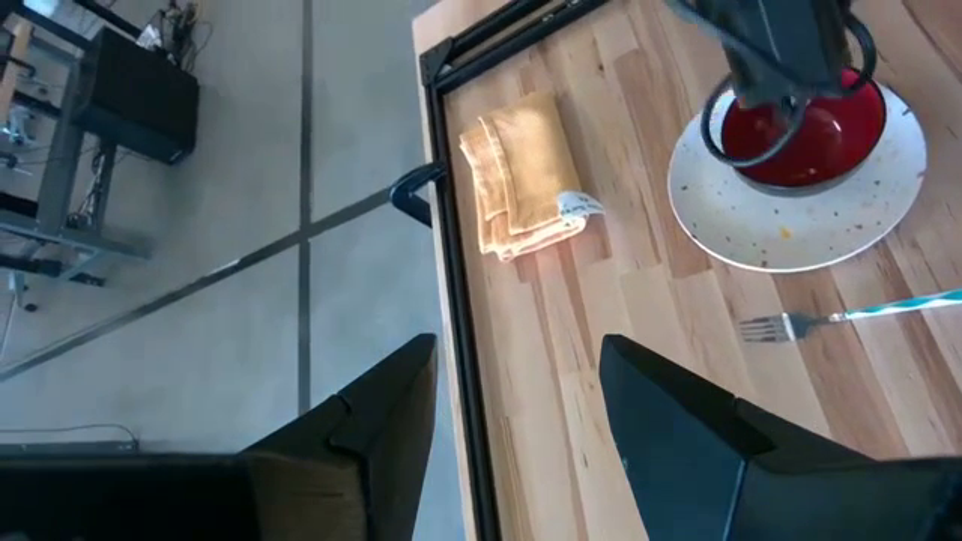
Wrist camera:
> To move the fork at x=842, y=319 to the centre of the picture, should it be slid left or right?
left
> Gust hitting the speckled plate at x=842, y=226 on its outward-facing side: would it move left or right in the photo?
left
